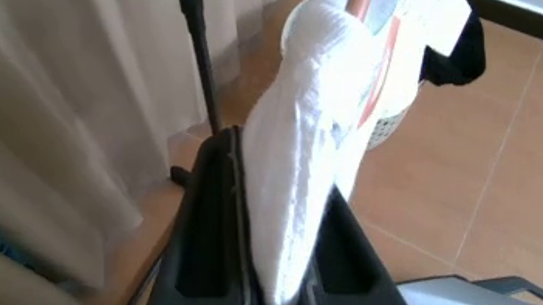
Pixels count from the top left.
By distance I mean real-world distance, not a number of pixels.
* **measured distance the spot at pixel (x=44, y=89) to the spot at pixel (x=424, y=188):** 4 feet.
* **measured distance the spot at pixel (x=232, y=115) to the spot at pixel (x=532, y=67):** 3 feet.
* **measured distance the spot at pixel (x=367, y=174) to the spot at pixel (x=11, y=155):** 3 feet.
